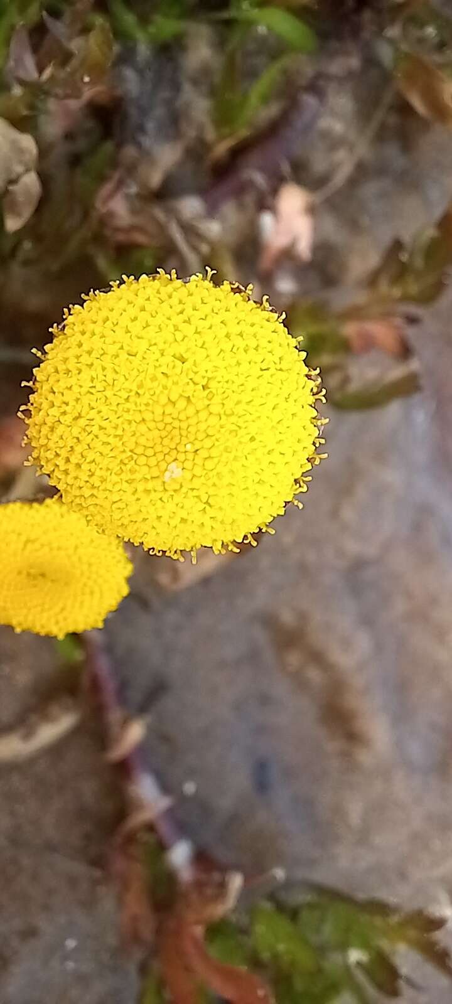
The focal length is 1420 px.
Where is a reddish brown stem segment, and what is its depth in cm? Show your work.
Pixel: (134, 765)
Endpoints: (83, 635), (184, 881)
Size in pixels = sqrt((184 - 83)**2 + (881 - 635)**2) = 266 px
True size ~ 1.3 cm
Distance = focal length * true size / size in pixels = 1420 * 1.3 / 266 = 6.9 cm
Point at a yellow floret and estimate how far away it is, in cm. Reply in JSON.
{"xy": [175, 414], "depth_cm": 4.5}
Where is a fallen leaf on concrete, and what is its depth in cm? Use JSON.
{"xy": [289, 227], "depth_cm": 6.7}
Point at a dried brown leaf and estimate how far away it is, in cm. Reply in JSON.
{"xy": [135, 906], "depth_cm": 6.8}
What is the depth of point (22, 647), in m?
0.07
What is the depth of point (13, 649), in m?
0.07
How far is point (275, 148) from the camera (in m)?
0.07
